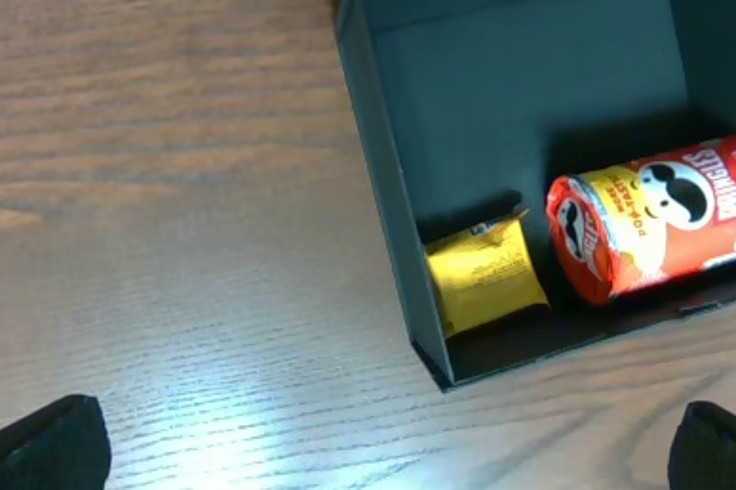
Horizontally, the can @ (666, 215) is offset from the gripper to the right.
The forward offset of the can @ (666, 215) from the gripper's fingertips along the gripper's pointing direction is 194 mm.
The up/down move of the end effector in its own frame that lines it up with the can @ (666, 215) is 58 mm down.
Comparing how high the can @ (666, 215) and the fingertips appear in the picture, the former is higher.
